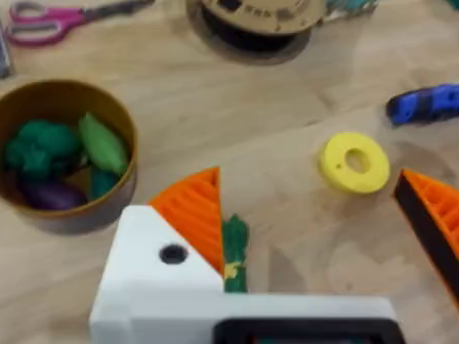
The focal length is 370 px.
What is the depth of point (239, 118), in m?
0.502
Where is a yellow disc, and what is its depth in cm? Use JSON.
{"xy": [363, 180], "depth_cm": 47.5}
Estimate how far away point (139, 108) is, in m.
0.481
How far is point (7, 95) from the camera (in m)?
0.351
